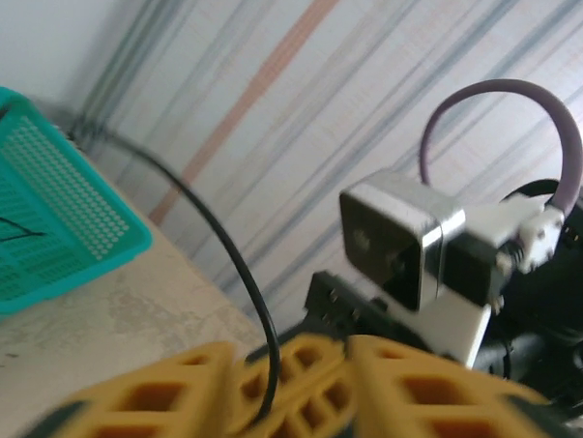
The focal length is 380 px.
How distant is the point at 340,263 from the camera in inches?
30.08

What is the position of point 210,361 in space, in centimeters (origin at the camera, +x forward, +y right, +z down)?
(7.9, -1.7, 3.0)

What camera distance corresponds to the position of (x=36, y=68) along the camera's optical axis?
69.0cm

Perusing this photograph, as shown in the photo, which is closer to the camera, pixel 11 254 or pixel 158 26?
pixel 11 254

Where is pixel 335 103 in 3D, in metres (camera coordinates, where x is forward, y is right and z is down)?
(0.687, 0.079, -0.210)

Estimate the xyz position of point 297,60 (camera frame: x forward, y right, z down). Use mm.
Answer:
(684, 10, -289)

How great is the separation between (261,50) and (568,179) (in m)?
0.64

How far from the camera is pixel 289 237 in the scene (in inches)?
30.60

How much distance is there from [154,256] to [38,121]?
0.968 feet

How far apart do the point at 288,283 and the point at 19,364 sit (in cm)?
48.7

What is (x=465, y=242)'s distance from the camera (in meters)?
0.12

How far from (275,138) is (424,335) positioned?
60.9 cm

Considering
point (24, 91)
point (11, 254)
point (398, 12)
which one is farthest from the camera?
point (24, 91)

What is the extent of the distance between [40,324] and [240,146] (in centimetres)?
45.3

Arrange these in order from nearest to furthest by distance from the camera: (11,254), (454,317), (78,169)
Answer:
1. (454,317)
2. (11,254)
3. (78,169)

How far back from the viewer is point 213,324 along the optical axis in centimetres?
69.3

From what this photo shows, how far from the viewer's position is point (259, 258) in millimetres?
807

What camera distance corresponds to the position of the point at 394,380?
0.07 meters

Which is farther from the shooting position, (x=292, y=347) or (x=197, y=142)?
(x=197, y=142)

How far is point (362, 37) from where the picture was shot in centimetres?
64.7

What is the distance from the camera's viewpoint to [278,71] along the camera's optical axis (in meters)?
0.70

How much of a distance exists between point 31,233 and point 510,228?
2.065ft
